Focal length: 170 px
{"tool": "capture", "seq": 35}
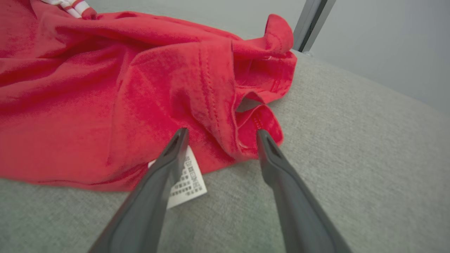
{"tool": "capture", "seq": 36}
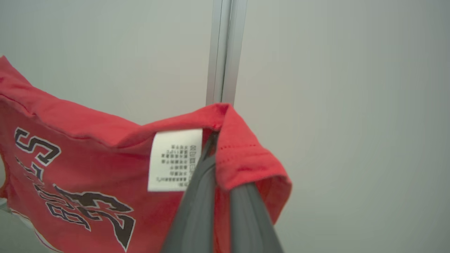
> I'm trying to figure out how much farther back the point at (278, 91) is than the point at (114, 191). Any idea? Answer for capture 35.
0.062m
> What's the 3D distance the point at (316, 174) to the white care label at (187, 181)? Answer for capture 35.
0.090m
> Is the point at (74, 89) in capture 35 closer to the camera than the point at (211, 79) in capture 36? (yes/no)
yes
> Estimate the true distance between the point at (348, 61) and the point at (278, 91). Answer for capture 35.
0.443m
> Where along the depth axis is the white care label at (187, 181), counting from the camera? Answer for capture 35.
0.092m
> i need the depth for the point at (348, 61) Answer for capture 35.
0.460m
